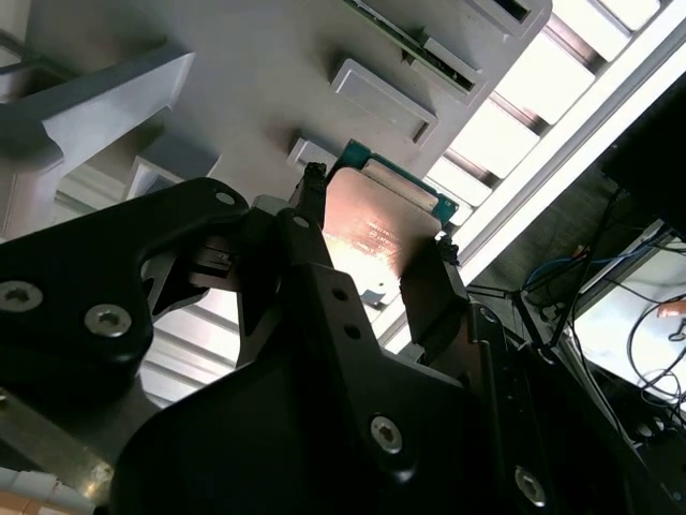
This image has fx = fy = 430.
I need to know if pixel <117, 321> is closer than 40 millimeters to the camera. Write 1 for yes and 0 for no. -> 0
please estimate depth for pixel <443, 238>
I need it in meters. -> Approximately 0.151 meters.
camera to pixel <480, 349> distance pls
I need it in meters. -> It's roughly 0.098 meters from the lens.
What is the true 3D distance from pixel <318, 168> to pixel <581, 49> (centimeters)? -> It's about 17.2 centimeters.
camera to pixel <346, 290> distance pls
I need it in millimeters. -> 89 millimeters from the camera.
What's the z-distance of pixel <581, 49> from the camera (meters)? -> 0.219 meters from the camera.
